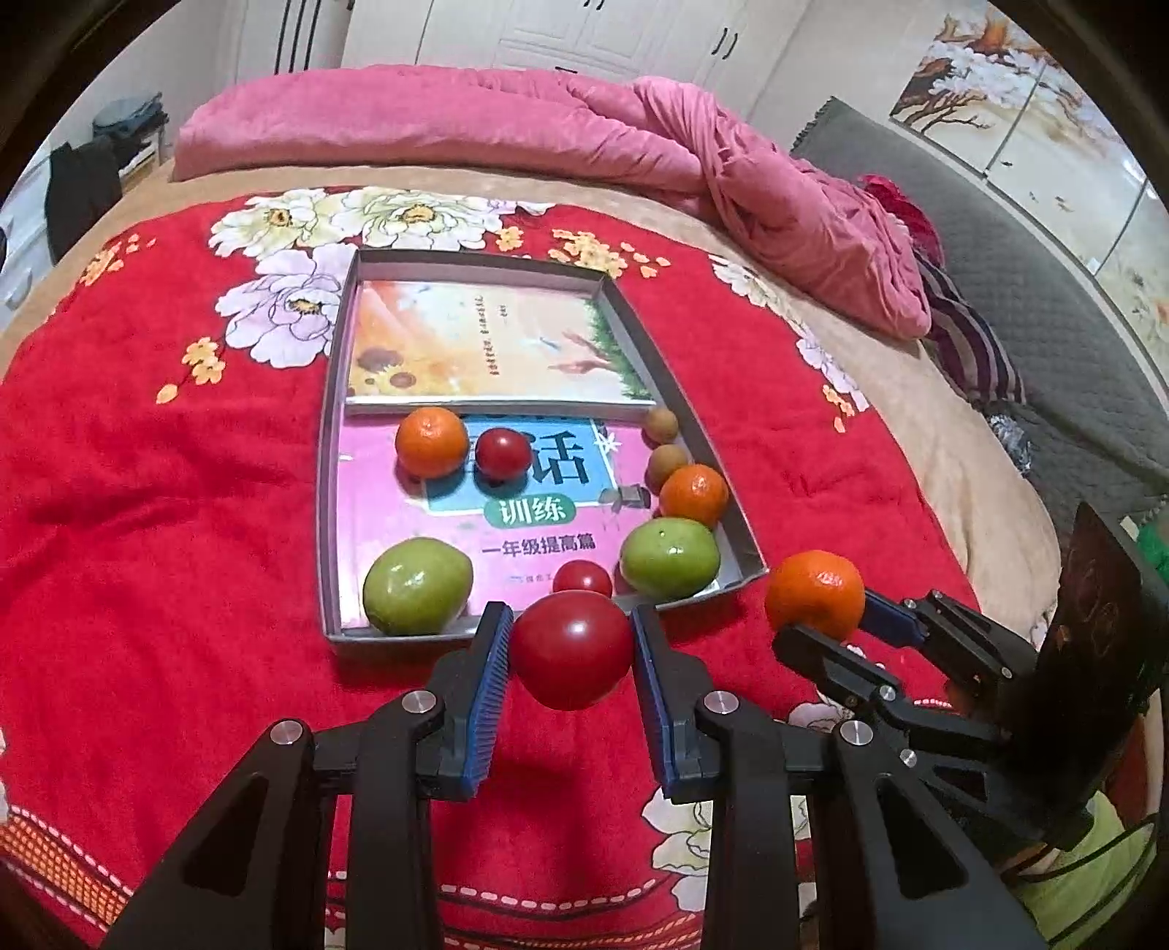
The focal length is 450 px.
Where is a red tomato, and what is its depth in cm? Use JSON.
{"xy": [572, 651], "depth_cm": 10.2}
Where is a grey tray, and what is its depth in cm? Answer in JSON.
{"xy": [331, 468], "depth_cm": 20.6}
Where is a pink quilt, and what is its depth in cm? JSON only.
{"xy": [512, 125], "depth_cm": 51.3}
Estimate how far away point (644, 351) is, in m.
0.337
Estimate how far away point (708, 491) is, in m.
0.248
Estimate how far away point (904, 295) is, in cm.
67.2
